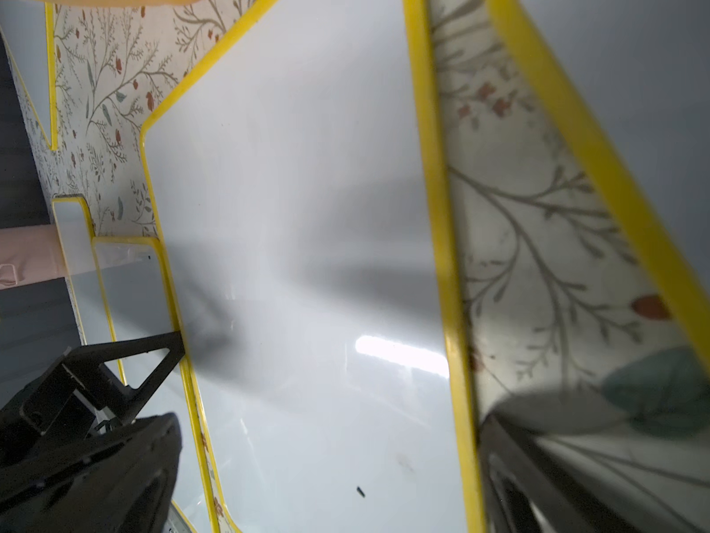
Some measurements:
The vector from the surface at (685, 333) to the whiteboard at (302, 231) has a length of 5 inches.
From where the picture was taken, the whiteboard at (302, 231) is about 5 inches away.
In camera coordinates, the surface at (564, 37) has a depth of 3 inches.
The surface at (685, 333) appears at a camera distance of 3 inches.
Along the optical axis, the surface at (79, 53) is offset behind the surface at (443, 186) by 6 inches.
